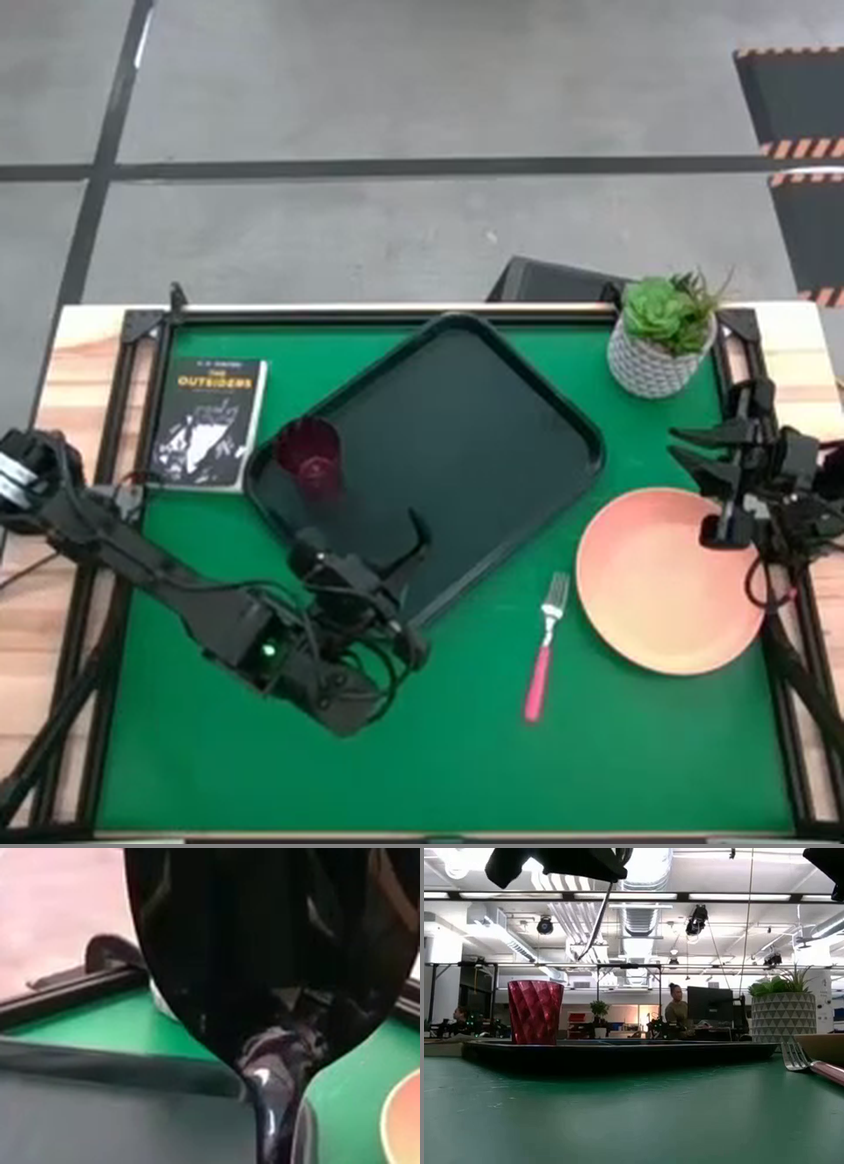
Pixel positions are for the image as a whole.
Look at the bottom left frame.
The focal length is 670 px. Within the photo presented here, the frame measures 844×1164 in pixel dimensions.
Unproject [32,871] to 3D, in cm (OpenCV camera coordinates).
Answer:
(-106.1, -78.6, 407.6)

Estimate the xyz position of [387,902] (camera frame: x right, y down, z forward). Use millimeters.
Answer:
(30, -17, 114)

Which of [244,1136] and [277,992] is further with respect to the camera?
[244,1136]

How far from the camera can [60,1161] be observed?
1.423ft

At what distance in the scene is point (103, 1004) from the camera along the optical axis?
25.10 inches

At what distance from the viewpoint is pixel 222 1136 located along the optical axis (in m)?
0.46

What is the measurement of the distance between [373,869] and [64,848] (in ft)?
15.17

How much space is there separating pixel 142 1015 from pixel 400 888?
523 millimetres

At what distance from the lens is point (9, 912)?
11.360ft

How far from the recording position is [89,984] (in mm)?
641

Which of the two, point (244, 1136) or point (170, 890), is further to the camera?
point (244, 1136)

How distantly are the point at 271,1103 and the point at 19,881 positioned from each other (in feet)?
13.10

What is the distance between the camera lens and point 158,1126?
18.63 inches

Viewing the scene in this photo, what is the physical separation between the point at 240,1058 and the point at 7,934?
326.8cm

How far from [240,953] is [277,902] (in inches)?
0.42

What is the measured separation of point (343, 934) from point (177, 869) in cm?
3.1

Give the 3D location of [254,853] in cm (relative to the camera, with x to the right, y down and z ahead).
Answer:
(0.8, -2.5, 11.6)

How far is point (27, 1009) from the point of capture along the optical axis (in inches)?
23.36

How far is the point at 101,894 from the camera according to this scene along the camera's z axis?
3.80 m

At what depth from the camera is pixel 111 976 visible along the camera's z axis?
66.0 centimetres
